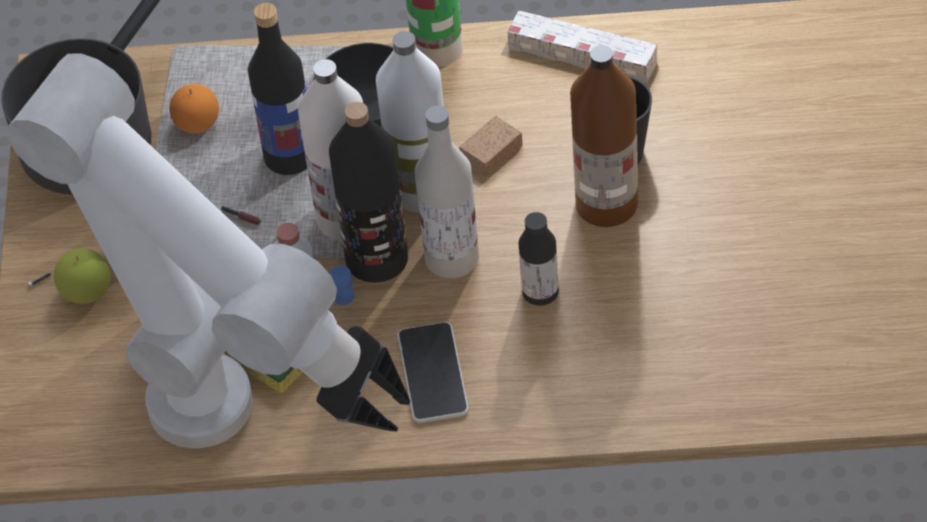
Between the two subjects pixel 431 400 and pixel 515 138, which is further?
pixel 515 138

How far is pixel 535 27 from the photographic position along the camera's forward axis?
4.126 m

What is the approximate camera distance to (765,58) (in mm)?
4114

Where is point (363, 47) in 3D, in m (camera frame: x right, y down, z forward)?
(-0.145, -0.310, 4.106)

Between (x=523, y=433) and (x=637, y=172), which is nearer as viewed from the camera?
(x=523, y=433)

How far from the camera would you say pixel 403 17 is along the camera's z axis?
5471mm

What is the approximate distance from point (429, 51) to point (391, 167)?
1.374ft

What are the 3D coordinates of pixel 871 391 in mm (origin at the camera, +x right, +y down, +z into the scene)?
(540, 173, 3740)

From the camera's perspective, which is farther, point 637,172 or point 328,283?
point 637,172

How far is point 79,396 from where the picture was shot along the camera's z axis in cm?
381.6

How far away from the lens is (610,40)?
410.2 cm

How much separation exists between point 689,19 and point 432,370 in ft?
2.397

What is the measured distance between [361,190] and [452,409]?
1.032 ft

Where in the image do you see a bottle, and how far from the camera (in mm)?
[604,141], 3795 mm

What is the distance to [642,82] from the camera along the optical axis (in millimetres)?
3948

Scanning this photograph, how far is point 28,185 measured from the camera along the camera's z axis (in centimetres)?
405.2

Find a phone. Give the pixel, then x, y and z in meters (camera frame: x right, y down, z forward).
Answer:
[432,373], at (-0.041, 0.150, 3.793)

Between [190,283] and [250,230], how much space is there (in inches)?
15.04

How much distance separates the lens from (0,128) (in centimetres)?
536.0
